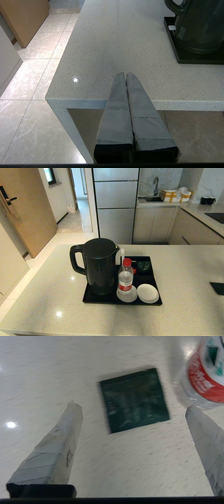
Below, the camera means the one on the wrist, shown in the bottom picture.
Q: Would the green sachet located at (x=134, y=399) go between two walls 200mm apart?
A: yes
